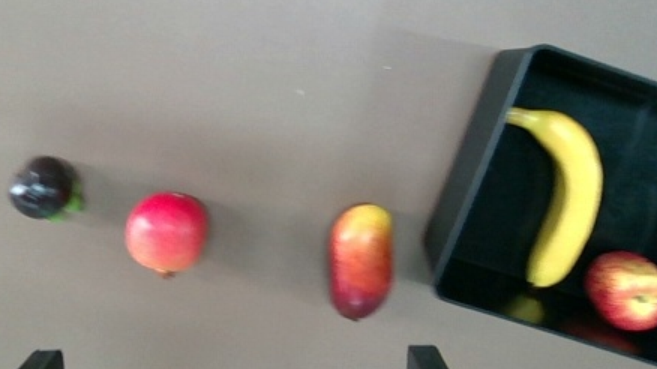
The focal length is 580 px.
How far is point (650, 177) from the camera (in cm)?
59.7
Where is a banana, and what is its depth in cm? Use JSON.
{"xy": [576, 195], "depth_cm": 56.6}
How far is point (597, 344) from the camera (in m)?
0.53
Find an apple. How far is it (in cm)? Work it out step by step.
Pixel: (629, 291)
Edge pixels: (608, 322), (649, 261)
Size in pixels = √((649 - 608)² + (322 - 261)²) = 73 px
Real size ≈ 7.3 cm
Distance from the camera = focal length × real size / size in pixels = 580 × 7.3 / 73 = 58.0 cm
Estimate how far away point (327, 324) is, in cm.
64.3
